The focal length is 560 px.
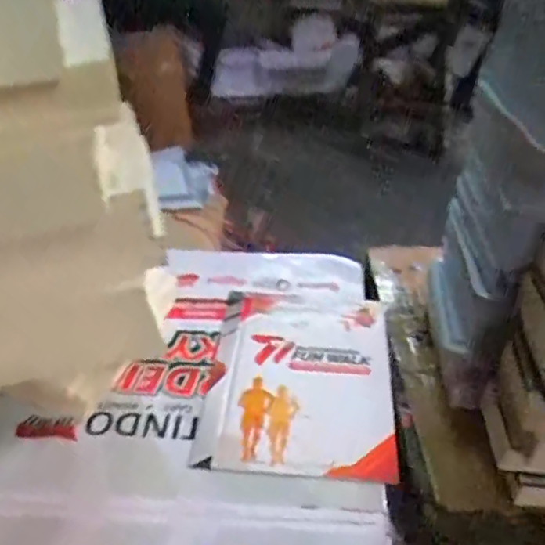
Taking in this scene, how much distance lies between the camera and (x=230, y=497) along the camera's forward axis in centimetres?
43.1

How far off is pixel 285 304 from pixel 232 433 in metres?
0.165

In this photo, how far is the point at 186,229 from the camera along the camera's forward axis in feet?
6.746

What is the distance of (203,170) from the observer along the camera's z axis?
6.838ft

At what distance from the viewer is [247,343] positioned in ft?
1.848

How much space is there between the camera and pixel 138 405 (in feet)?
1.644

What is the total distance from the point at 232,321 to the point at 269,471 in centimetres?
17.7

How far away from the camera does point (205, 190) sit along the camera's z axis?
7.005 ft

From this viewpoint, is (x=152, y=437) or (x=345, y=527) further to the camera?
(x=152, y=437)

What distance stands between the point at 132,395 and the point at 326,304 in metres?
0.218

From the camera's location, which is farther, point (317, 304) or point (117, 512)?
point (317, 304)

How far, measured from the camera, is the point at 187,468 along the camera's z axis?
453mm

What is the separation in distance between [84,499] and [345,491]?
0.200m

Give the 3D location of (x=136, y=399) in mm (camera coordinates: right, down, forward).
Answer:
(-123, 115, 506)

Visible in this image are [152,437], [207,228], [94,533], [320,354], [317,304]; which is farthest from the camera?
[207,228]

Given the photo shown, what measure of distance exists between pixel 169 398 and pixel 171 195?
1.802 metres

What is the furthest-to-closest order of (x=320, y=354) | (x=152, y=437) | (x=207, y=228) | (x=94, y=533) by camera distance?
(x=207, y=228) → (x=320, y=354) → (x=152, y=437) → (x=94, y=533)

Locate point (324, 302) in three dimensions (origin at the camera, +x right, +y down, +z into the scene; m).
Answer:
(0.055, 0.032, 0.597)

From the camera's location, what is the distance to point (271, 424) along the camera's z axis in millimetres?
482

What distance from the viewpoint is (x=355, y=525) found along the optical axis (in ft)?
1.368

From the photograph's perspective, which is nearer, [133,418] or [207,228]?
[133,418]

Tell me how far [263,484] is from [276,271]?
0.261m

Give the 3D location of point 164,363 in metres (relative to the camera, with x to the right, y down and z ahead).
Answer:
(-0.102, 0.086, 0.531)
